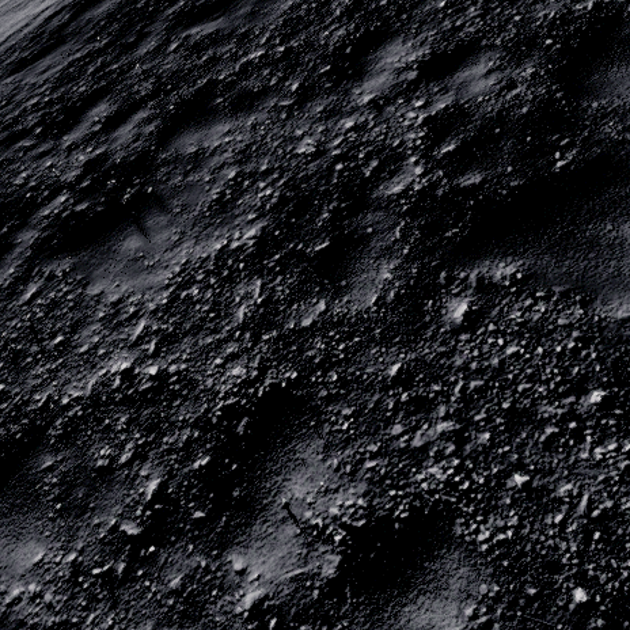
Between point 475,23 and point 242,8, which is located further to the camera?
point 242,8

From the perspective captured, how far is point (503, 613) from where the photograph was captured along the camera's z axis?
6.87 feet

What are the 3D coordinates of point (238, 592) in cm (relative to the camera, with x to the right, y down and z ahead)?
(-43, 154, 248)

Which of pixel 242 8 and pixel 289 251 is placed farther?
pixel 242 8

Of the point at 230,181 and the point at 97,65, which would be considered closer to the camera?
the point at 230,181

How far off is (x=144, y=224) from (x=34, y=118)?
396cm

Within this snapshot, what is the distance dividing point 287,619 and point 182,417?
141 centimetres

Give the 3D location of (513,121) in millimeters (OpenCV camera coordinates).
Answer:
(1595, -1558, 3429)

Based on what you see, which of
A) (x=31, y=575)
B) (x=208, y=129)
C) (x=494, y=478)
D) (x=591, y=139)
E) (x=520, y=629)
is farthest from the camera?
(x=208, y=129)

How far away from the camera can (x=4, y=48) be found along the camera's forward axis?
356 inches

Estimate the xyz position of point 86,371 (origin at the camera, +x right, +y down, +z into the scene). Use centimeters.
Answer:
(-191, 46, 364)

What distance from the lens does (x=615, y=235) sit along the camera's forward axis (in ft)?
9.05

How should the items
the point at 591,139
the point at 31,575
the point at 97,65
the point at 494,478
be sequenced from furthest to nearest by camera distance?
1. the point at 97,65
2. the point at 591,139
3. the point at 31,575
4. the point at 494,478

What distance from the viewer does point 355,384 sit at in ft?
9.34

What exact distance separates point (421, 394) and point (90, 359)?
2.75 meters

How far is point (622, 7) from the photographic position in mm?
3631

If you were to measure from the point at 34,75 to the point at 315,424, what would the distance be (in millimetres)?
8336

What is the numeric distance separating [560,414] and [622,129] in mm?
2184

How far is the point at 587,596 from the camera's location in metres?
2.03

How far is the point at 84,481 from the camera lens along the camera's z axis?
313 centimetres

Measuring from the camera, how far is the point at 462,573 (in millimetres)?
2212

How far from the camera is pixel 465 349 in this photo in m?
2.73

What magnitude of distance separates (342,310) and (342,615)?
178cm
